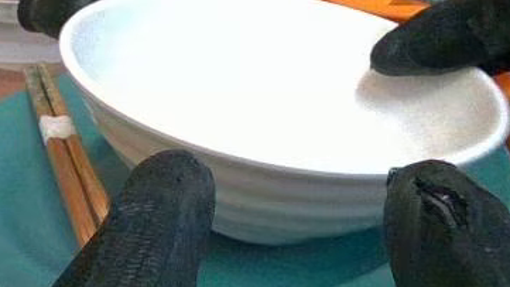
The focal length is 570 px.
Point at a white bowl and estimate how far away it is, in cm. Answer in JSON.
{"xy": [250, 78], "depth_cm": 29.3}
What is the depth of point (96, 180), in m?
0.198
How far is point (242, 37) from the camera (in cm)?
29.9
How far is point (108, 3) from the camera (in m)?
0.258
